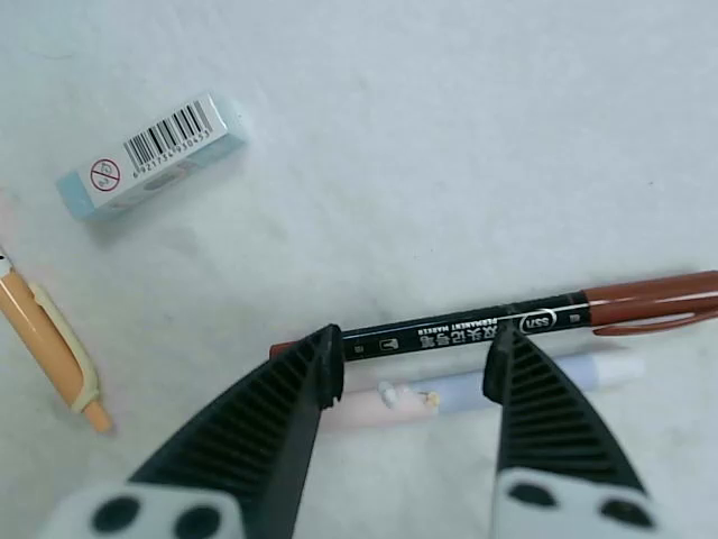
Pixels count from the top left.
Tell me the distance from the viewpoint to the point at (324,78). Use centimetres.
I'd estimate 16.3 cm.

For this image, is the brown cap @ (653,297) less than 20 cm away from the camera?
Yep.

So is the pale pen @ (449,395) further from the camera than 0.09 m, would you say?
Yep.

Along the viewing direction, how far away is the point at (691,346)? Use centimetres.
The point at (691,346) sits about 15.6 cm away.

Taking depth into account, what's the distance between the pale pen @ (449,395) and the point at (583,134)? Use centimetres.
Approximately 9.1 cm.

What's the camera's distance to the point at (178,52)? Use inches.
The point at (178,52) sits about 6.6 in away.

